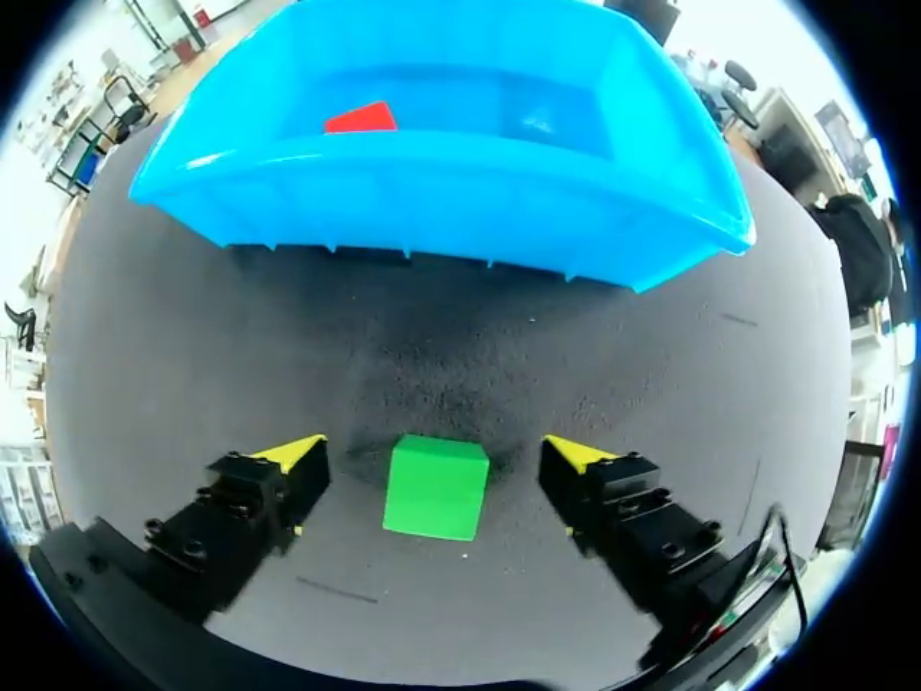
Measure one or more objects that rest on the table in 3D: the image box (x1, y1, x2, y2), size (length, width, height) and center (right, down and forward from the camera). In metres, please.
green cube: [383, 435, 489, 541], [0.032, 0.030, 0.030], [-0.007, 0.048, 0.100] m

